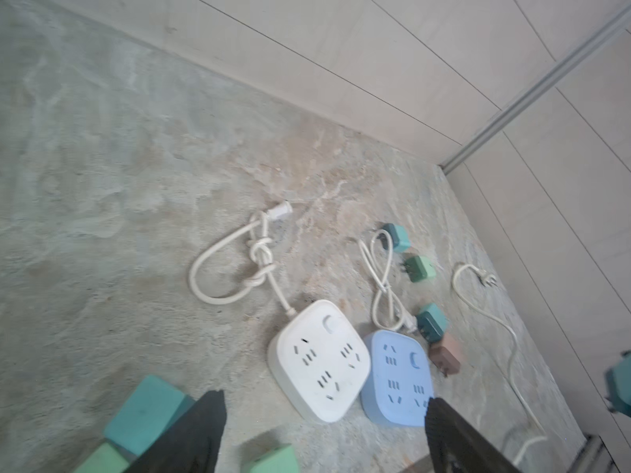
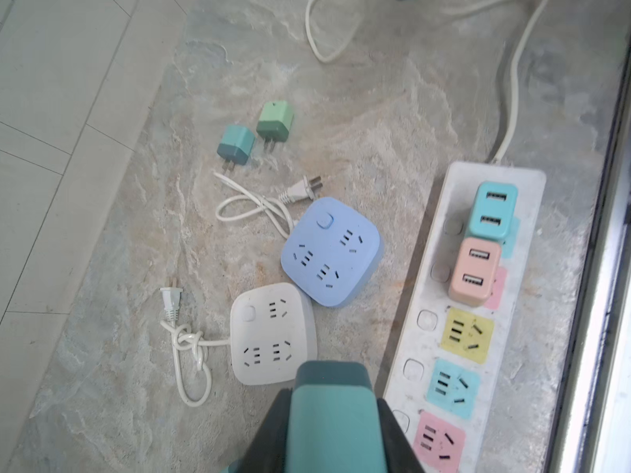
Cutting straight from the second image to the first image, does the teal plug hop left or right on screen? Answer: Right.
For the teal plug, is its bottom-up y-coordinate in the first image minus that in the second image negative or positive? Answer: Negative.
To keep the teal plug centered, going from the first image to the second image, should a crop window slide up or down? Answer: Up.
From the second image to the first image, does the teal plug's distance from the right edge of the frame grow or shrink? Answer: Shrink.
